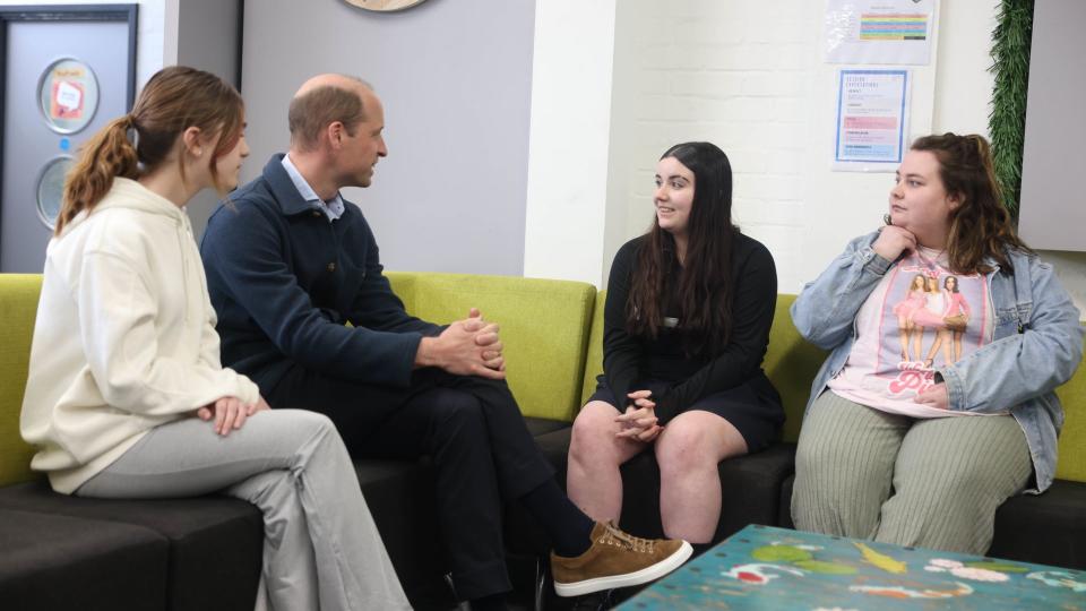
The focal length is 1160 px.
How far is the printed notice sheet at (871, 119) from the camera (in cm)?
351.0
